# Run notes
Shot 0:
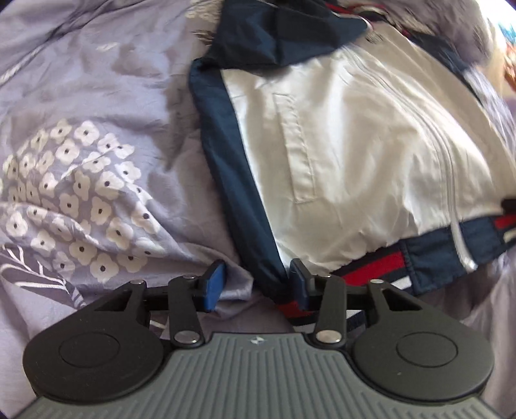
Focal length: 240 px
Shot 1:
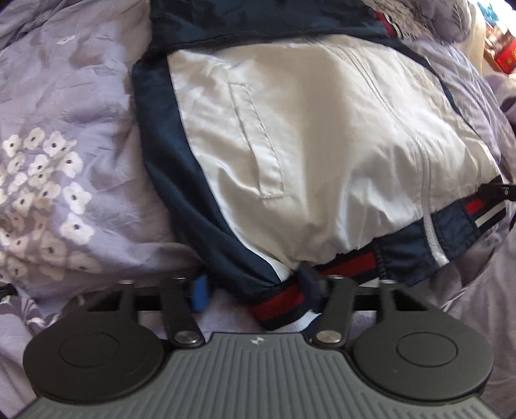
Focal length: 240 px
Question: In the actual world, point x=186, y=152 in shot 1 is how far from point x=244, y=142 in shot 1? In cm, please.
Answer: About 4.2cm

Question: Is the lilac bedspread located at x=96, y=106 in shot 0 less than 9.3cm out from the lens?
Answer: No

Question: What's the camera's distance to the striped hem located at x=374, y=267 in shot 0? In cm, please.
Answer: About 16.2cm

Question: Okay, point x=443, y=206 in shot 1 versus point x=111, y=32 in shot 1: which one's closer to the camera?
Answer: Point x=443, y=206 in shot 1

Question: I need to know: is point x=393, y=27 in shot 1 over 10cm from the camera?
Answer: Yes

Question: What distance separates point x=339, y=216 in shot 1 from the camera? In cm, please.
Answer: About 15.2cm

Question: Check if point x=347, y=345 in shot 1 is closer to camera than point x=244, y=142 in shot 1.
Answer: Yes

